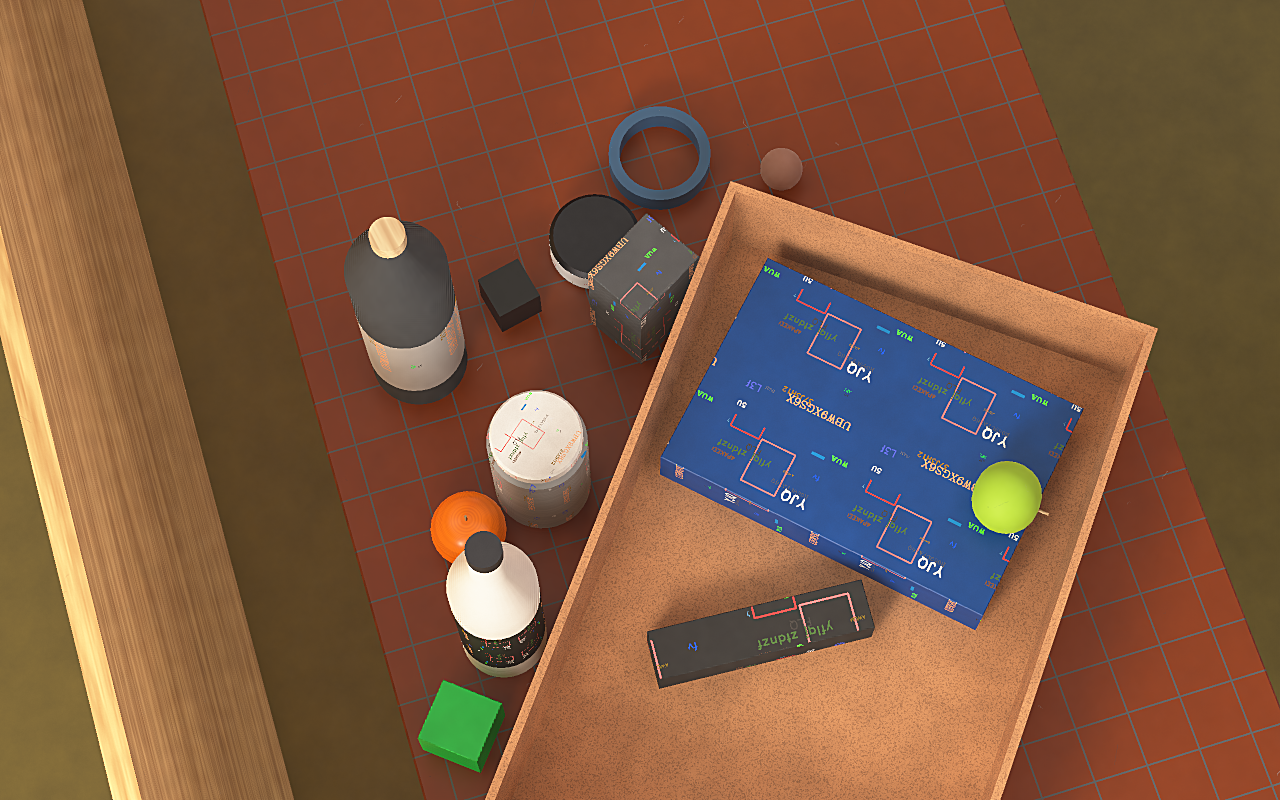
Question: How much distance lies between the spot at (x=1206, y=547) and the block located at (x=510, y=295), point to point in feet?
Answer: 2 feet

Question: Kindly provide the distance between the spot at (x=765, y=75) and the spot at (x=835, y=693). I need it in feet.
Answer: 2 feet

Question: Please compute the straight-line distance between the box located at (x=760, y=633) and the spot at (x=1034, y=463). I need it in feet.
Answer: 1 foot

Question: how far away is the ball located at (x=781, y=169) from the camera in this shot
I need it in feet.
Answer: 8 feet

